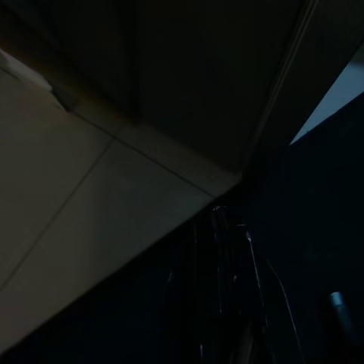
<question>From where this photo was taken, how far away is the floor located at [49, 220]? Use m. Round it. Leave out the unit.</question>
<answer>0.79</answer>
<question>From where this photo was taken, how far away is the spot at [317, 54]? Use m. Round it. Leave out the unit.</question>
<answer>0.29</answer>
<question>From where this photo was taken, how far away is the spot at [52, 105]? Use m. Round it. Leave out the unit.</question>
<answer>0.87</answer>
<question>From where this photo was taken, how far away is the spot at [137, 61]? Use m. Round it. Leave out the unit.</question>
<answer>0.51</answer>
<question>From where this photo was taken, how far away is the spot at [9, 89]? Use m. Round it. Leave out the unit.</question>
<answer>0.89</answer>
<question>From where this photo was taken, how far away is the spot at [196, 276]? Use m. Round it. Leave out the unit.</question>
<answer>0.07</answer>
